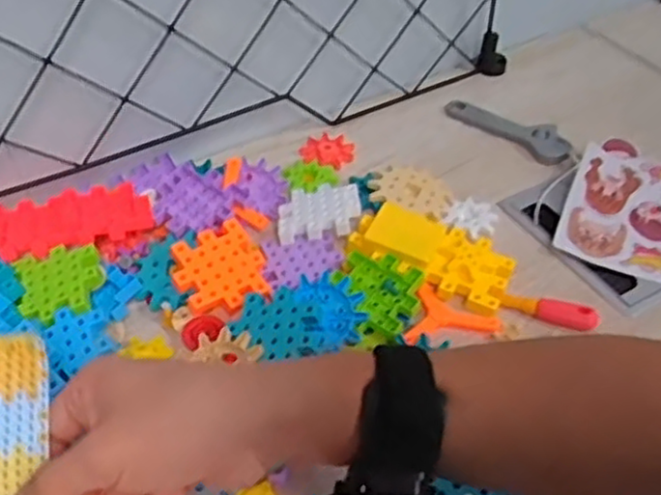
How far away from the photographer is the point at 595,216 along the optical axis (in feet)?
2.043

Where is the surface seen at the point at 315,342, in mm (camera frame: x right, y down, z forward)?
(-11, 68, 515)

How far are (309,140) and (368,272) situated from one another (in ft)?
0.639

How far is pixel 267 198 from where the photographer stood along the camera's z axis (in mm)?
641

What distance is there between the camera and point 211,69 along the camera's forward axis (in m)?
0.635

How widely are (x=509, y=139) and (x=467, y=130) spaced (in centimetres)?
4.4

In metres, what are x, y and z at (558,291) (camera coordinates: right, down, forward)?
(0.182, 0.036, 0.570)

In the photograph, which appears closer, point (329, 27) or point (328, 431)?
point (328, 431)

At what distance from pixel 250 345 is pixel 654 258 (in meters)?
0.344

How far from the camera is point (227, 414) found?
0.305 m

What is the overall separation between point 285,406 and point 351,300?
0.221 meters

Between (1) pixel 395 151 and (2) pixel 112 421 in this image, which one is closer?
(2) pixel 112 421

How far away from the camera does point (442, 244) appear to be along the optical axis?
58.4 cm

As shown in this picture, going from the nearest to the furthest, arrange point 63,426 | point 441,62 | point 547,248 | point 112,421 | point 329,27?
point 112,421
point 63,426
point 547,248
point 329,27
point 441,62

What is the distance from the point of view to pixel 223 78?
25.26 inches

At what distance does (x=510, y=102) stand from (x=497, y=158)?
15.6cm

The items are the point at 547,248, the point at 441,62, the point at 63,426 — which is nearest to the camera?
the point at 63,426

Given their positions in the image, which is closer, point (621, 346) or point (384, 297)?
point (621, 346)

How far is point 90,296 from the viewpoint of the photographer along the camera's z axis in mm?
537

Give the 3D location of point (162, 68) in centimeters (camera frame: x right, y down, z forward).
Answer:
(-14.2, -15.1, 60.9)

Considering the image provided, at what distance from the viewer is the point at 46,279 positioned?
54.7cm

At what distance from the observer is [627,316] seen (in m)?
0.551

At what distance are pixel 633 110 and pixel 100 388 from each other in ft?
2.289
